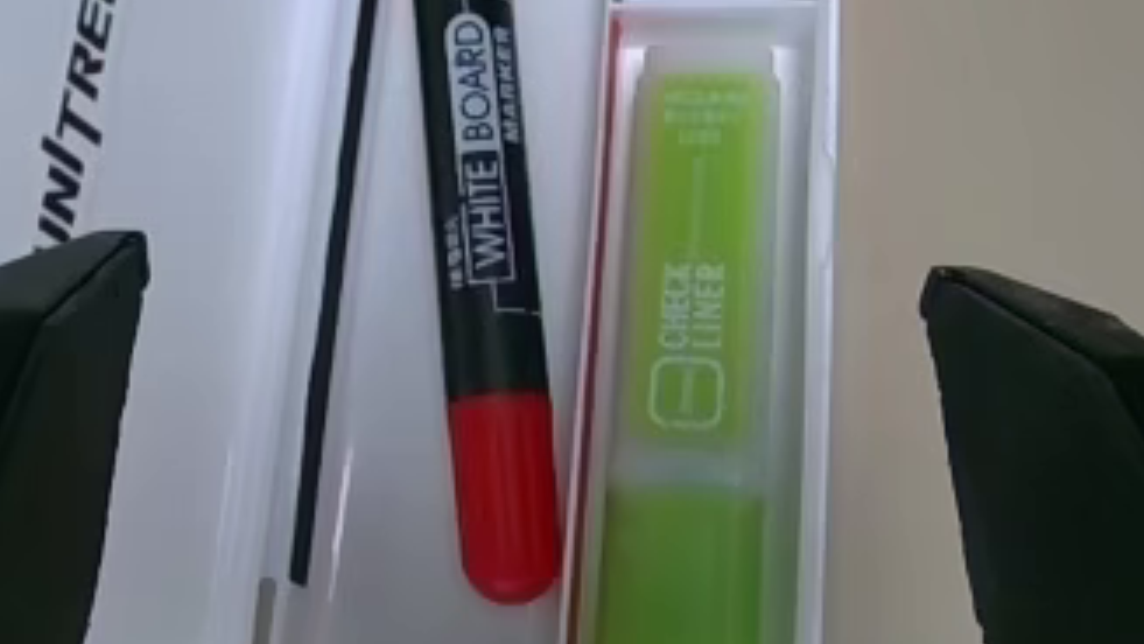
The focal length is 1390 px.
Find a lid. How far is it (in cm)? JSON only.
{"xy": [103, 50], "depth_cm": 22.5}
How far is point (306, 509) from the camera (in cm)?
23.8
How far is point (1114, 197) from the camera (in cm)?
22.7
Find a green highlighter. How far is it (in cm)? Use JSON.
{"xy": [687, 470], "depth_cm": 22.0}
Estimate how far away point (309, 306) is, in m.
0.244
